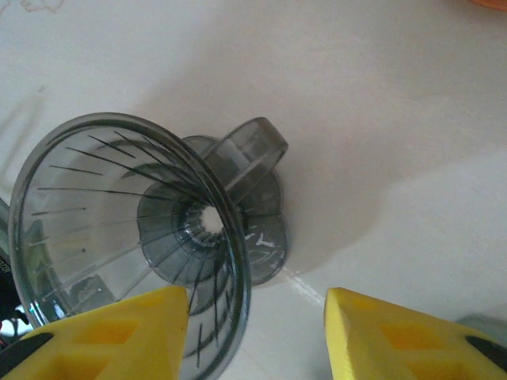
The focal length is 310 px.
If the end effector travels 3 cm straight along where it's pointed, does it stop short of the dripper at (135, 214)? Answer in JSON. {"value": true}
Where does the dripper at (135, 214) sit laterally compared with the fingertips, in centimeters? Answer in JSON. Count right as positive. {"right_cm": -6.1}
